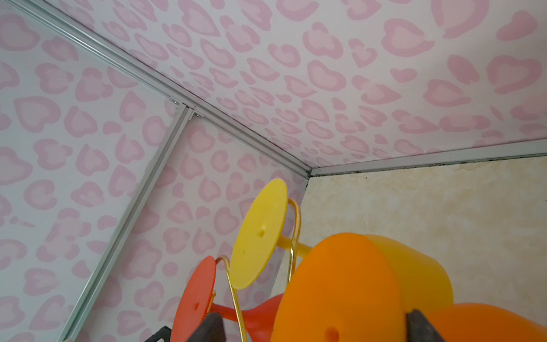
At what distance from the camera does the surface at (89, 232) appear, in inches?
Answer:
28 in.
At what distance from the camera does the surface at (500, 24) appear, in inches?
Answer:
11 in.
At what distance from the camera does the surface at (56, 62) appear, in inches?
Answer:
27 in.
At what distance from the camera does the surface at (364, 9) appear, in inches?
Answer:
13 in.
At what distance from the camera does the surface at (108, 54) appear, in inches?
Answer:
28 in.
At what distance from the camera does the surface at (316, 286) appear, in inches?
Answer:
5 in.
